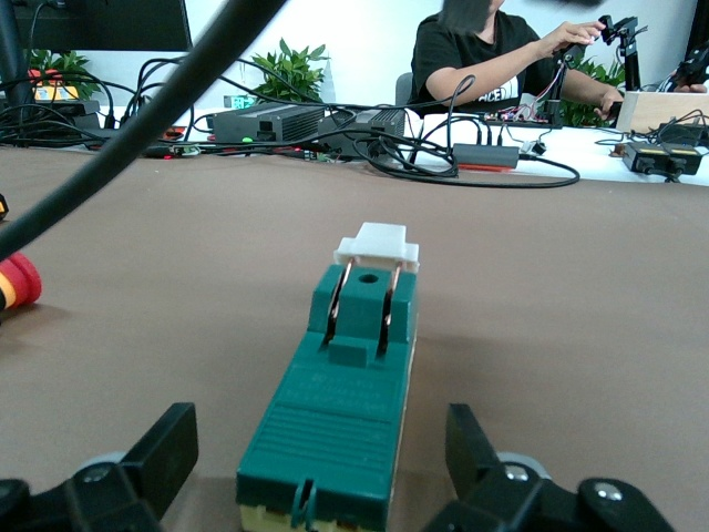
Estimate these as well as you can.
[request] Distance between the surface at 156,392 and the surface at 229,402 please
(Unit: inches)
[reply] 1.3 inches
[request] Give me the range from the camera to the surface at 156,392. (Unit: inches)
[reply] 7.4 inches
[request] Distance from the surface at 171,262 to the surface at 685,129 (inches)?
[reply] 41.4 inches
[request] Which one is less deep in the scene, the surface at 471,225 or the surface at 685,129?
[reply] The surface at 471,225
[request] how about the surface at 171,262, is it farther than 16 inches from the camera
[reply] No
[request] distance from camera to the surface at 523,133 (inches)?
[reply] 40.0 inches
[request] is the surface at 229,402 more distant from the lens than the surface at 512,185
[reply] No
